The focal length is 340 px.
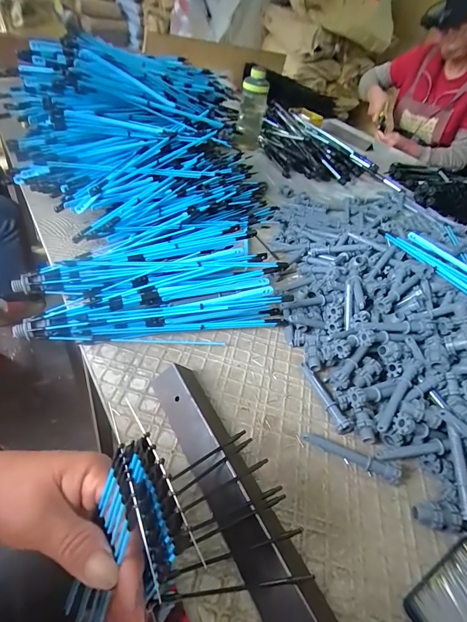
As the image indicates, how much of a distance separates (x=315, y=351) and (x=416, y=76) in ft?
4.599

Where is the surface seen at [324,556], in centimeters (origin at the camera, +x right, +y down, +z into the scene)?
(7.6, 20.5, 28.6)

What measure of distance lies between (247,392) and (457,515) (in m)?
0.223

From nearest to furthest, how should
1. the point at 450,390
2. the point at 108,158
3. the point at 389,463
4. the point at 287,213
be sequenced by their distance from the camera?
1. the point at 389,463
2. the point at 450,390
3. the point at 108,158
4. the point at 287,213

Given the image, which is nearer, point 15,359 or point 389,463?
point 389,463

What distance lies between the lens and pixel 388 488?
340 mm

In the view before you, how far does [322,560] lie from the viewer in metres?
0.284

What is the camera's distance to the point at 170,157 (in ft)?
1.853

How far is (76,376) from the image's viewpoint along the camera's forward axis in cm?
117.7

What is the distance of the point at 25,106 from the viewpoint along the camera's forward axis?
58.1 cm

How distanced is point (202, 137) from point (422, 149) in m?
1.121

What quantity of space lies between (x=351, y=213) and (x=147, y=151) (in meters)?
0.458

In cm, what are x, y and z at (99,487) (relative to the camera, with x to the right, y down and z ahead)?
(-8.1, 10.7, 20.8)

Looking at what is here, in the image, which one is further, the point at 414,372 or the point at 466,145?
the point at 466,145

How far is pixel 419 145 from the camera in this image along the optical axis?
1.323m

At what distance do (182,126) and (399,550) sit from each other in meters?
0.630

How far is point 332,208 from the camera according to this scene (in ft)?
2.546

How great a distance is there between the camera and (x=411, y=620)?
0.265 m

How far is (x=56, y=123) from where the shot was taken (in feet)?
1.726

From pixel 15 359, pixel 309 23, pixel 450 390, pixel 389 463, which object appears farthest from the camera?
pixel 309 23

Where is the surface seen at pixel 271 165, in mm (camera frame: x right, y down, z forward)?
(104, -400, 942)

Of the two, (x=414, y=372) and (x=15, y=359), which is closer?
(x=414, y=372)

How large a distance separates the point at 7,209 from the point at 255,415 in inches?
37.45
